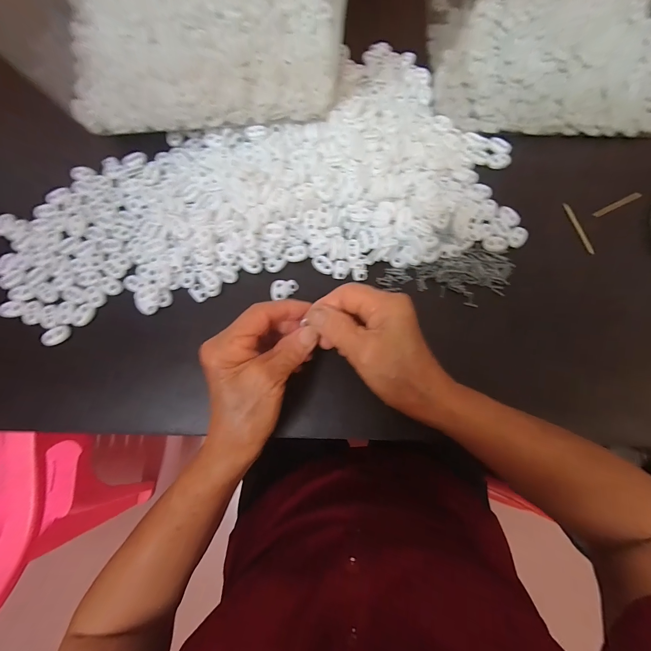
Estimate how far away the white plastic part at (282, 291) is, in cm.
30.1
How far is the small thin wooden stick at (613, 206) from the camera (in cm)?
32.1
